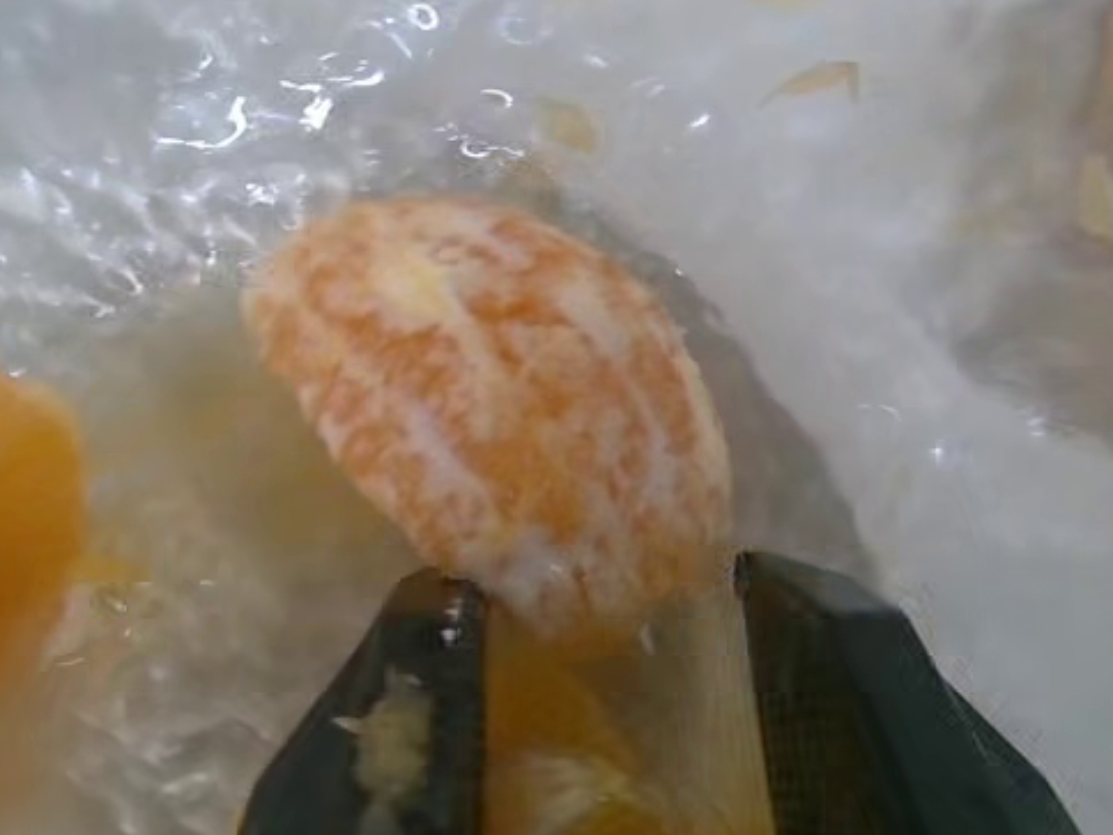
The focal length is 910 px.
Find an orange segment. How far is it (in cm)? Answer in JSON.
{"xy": [502, 387], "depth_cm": 9.4}
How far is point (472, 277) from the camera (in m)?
0.101
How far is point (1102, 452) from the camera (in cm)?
11.7
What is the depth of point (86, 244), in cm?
11.1
